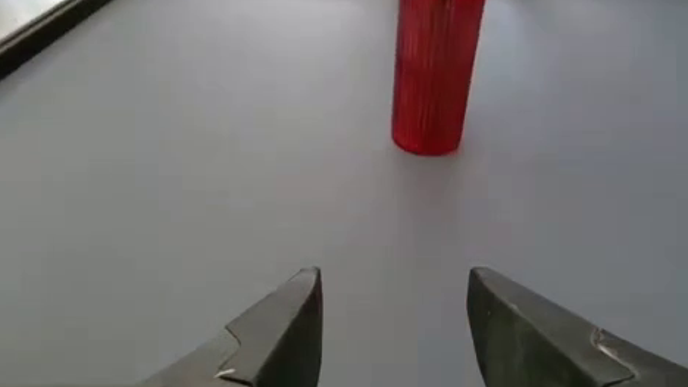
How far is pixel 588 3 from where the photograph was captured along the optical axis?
21.57 inches

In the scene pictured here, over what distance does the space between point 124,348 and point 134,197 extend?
4.44 inches

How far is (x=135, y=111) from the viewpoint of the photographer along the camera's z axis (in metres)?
0.39

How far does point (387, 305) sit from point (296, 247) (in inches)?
2.55

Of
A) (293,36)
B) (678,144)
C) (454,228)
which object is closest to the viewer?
(454,228)

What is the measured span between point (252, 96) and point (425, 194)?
181mm

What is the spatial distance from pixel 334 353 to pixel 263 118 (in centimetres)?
21.4

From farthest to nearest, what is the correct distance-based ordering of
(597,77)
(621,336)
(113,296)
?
(597,77) > (113,296) > (621,336)

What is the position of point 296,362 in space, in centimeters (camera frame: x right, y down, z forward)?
(-0.8, 2.7, 7.5)

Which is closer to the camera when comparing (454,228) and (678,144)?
(454,228)

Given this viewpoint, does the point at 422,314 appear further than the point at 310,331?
Yes

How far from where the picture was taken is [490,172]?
32.3 cm

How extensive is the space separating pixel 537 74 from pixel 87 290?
389 mm

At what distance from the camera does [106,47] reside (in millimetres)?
480

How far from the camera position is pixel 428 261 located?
26.6cm

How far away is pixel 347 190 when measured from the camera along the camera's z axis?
312 mm

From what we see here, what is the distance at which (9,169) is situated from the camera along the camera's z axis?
0.34 meters

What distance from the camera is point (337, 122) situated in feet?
1.22

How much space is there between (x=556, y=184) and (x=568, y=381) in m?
0.27

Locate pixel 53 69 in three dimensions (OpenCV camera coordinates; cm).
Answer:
(-27.0, -11.5, 44.7)

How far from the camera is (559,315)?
0.08 metres

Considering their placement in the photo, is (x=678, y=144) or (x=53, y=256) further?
(x=678, y=144)

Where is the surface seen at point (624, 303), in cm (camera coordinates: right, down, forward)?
(14.5, 5.7, 24.1)
